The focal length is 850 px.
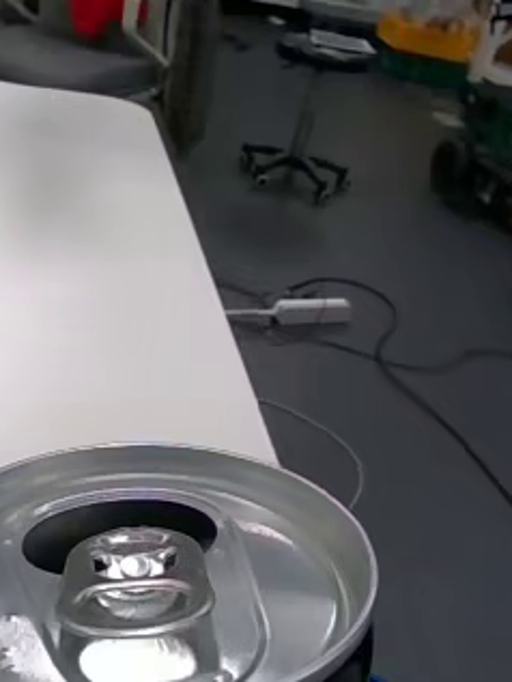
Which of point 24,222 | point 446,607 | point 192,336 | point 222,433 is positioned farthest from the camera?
point 446,607

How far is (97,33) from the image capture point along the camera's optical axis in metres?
2.531

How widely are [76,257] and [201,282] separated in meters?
0.072

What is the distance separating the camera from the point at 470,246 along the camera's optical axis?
3056mm

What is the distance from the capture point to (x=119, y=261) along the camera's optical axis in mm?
482

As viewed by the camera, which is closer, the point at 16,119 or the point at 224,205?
the point at 16,119

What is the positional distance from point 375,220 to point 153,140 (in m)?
2.474

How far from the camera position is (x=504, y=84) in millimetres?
4821

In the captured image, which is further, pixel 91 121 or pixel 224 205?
pixel 224 205

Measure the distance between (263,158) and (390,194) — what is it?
0.506 metres

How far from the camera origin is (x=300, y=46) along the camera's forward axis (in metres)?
2.924

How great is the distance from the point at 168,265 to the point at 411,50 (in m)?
5.365

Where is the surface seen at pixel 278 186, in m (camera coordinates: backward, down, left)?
(-3.175, -0.562, -0.074)

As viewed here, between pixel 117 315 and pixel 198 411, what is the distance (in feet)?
0.286

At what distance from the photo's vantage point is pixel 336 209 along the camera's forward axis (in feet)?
10.157

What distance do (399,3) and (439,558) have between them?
5.135 metres

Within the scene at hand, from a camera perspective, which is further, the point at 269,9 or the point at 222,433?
the point at 269,9

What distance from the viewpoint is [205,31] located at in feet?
8.266

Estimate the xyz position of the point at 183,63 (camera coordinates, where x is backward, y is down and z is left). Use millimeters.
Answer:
(-2533, -811, 217)

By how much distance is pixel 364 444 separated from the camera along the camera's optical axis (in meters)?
1.868

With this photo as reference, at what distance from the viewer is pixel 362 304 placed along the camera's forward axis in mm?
2471

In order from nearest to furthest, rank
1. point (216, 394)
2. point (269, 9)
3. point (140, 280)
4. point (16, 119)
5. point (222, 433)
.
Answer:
point (222, 433) < point (216, 394) < point (140, 280) < point (16, 119) < point (269, 9)

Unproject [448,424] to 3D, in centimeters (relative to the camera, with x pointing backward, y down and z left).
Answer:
(-201.7, 19.8, -44.1)
